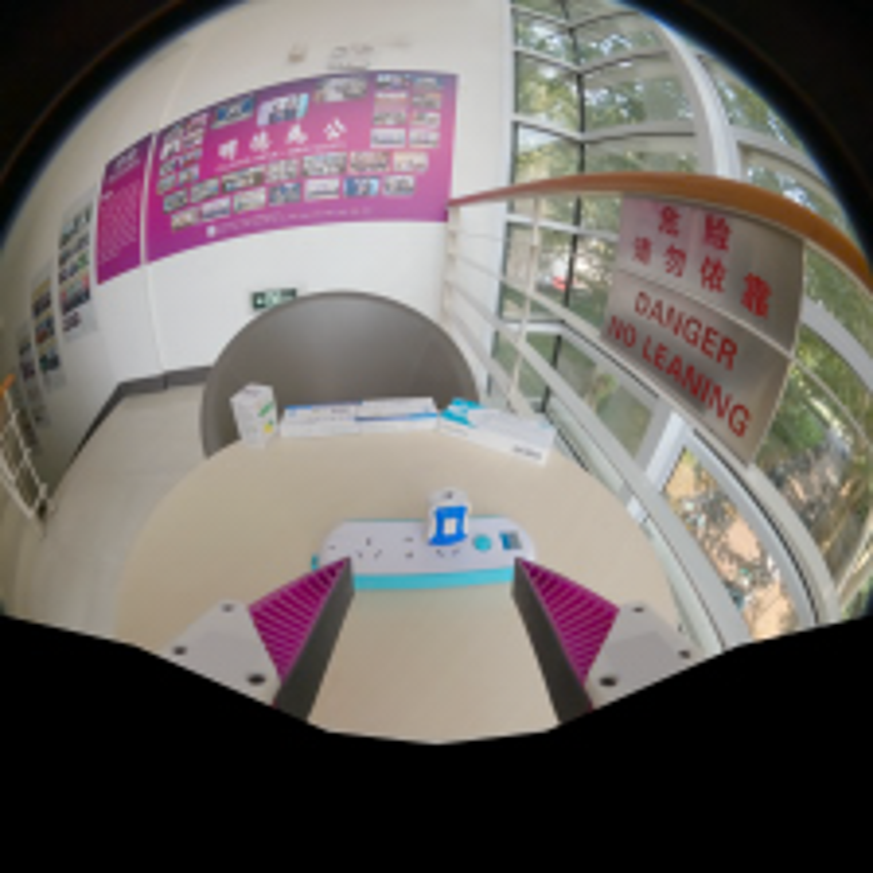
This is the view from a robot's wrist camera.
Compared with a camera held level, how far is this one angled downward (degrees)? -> 36 deg.
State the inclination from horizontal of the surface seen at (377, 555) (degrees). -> 2 deg.
